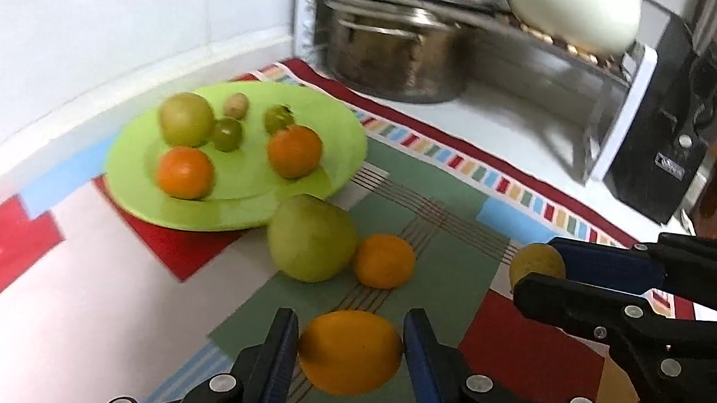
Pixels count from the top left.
Operator: In terms of width, is the green apple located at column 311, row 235 larger than 2 cm? Yes or no?
Robot: yes
Operator: Right or left? Which way must the green plate located at column 247, row 192 be moved for it to appear horizontally centred in the photo?
Robot: right
